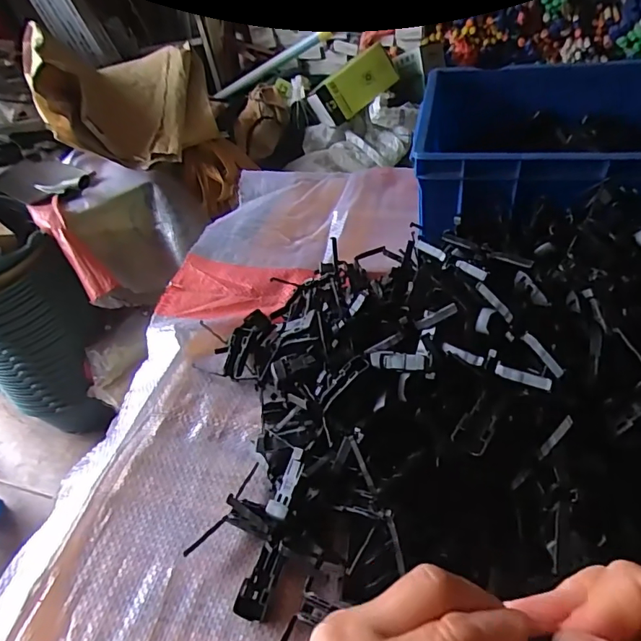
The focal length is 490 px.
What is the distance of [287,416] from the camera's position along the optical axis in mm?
371

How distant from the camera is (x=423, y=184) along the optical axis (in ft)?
1.611

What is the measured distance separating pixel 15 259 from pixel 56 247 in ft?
0.291

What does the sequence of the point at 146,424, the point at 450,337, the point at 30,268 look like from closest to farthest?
1. the point at 450,337
2. the point at 146,424
3. the point at 30,268

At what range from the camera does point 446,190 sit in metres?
0.491

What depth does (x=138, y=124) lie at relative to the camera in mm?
1390

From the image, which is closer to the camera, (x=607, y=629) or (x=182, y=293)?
(x=607, y=629)

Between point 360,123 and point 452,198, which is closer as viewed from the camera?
point 452,198

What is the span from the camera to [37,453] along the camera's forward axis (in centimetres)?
136.8

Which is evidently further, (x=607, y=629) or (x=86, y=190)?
(x=86, y=190)

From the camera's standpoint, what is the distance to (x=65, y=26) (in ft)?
5.600

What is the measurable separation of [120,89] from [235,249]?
1.046 m

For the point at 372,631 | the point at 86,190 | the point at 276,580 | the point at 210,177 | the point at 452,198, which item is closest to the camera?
the point at 372,631

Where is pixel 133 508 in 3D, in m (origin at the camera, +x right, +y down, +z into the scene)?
(-0.140, 0.141, 0.369)

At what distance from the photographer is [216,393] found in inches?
17.42

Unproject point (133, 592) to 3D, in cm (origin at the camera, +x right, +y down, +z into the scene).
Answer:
(-12.3, 17.9, 32.4)

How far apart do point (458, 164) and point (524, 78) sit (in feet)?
0.836

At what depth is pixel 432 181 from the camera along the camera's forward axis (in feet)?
1.602

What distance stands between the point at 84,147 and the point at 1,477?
872 millimetres

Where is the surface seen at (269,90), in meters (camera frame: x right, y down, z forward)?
(-0.171, -0.772, 1.654)

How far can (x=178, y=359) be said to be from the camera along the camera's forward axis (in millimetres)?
473

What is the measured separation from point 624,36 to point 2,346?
188.0 centimetres

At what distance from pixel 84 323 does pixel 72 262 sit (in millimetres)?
203
